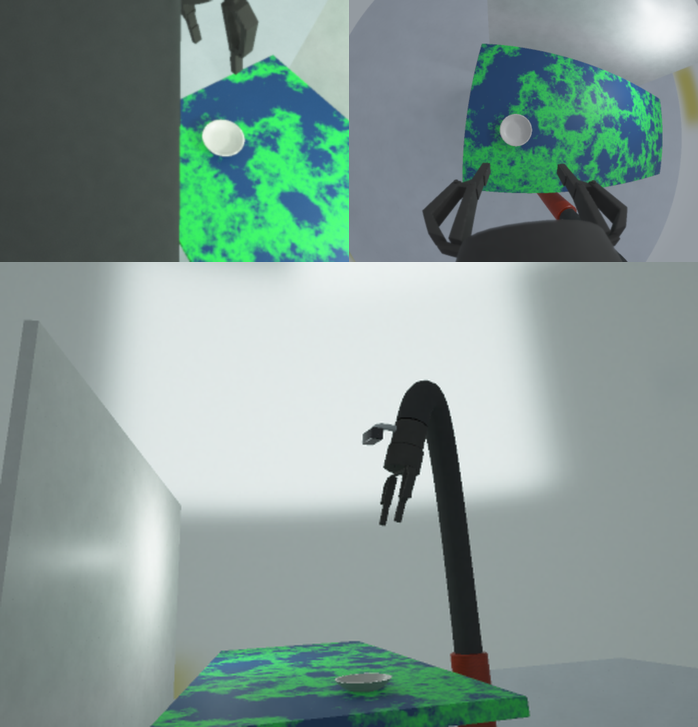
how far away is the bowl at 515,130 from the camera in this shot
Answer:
roughly 18.0 in
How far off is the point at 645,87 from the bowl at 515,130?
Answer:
roughly 98.3 in
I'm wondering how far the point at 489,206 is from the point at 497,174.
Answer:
roughly 35.7 in
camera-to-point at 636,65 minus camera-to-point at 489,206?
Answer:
roughly -19.1 in
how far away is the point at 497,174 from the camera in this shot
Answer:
roughly 17.4 in
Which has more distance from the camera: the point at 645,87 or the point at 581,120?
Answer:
the point at 645,87
